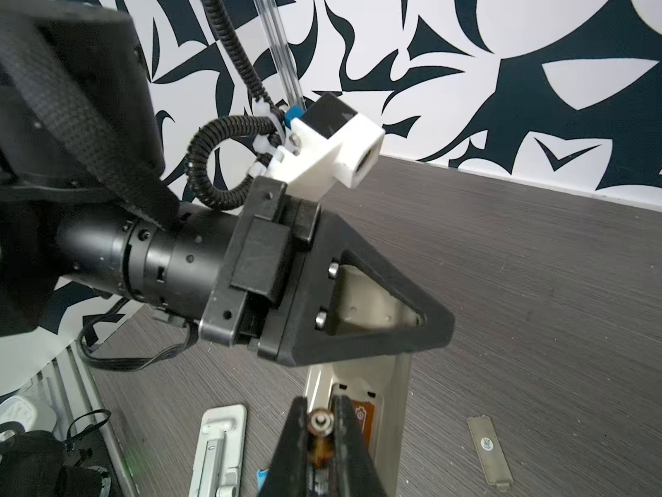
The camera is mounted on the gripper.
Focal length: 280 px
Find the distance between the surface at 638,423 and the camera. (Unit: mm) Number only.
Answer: 285
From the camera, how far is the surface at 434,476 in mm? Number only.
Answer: 295
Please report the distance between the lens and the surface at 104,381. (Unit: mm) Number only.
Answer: 479
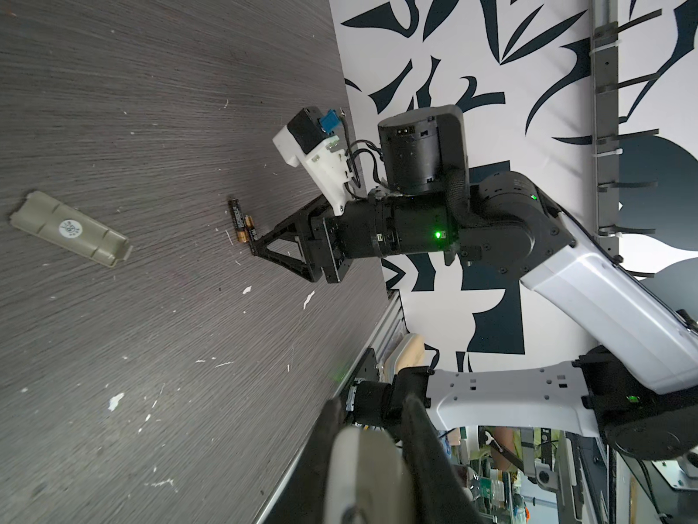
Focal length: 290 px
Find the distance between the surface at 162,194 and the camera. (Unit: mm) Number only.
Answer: 261
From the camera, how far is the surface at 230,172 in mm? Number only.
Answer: 324
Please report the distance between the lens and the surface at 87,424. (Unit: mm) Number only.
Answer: 213
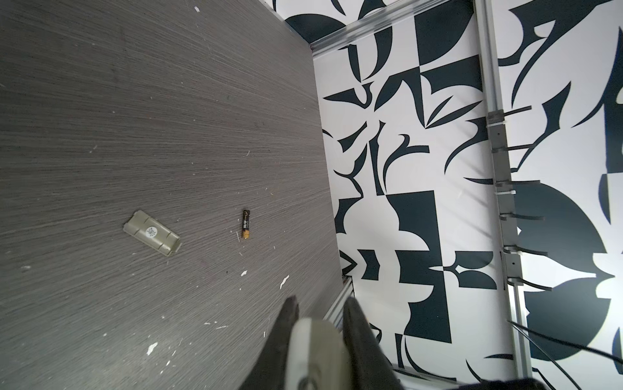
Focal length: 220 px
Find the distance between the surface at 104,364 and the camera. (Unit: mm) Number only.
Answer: 203
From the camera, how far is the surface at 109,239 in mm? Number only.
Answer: 215
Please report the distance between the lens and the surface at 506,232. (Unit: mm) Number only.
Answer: 529
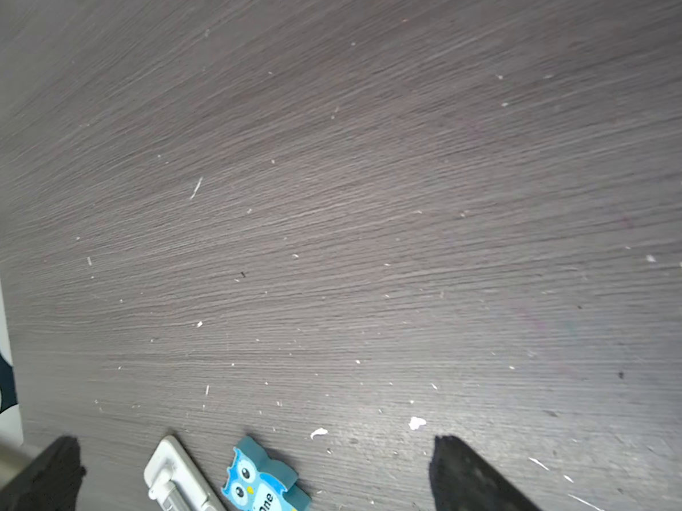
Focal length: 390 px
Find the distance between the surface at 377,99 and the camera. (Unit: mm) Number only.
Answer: 258
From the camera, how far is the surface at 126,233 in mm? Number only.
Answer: 367
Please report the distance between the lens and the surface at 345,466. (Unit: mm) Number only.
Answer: 297
